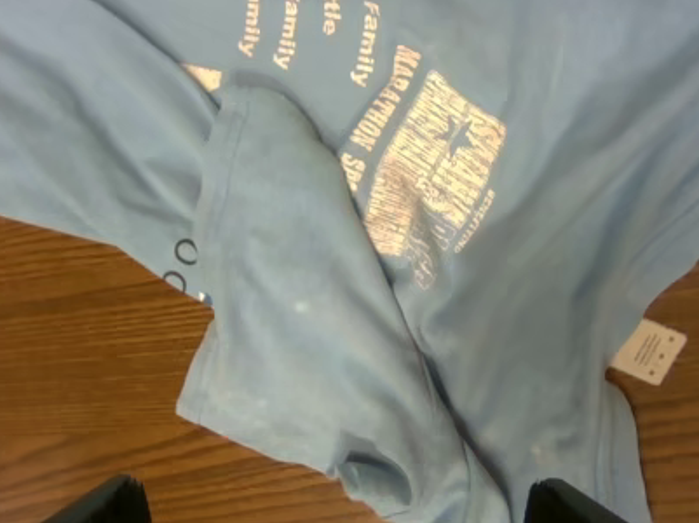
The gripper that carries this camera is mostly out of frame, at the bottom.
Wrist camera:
### Tell me the distance from the viewpoint to the small white tag located at (647, 354). Reply in plain English.
Its depth is about 10.1 inches.

### For alignment with the grey garment located at (469, 166), how should the TCP move across and up or down in its own frame? Reply in plain English.
About 2.4 inches right and 0.7 inches up.

### Distance from the jaw tips to the grey garment located at (469, 166) along the approach axis? Reply in plain English.
That'd be 7.7 inches.

### is the gripper right of the small white tag located at (647, 354)
Reply YES or NO.
NO

